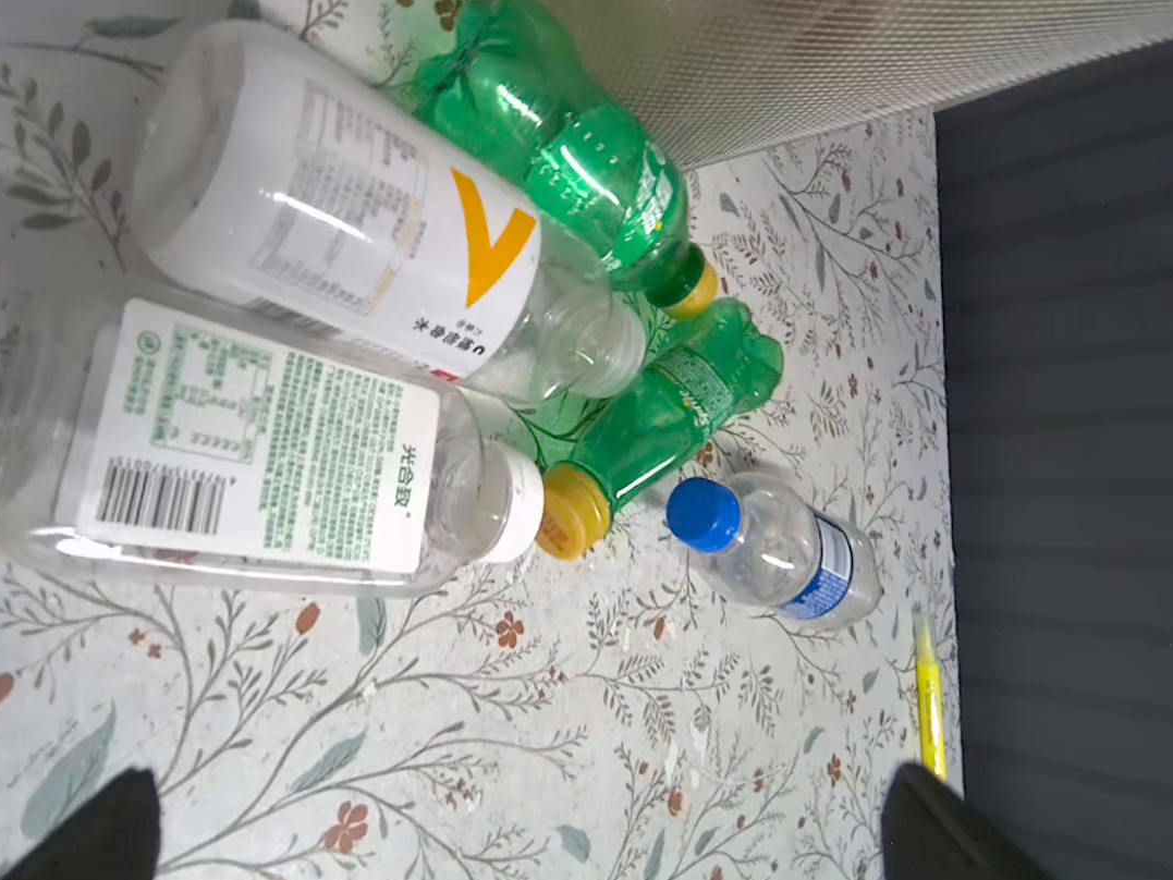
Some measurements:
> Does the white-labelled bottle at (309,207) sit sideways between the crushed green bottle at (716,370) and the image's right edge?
no
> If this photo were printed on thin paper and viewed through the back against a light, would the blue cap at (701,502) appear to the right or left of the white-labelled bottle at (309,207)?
left
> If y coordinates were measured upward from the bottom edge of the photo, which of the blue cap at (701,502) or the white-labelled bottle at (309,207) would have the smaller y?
the blue cap
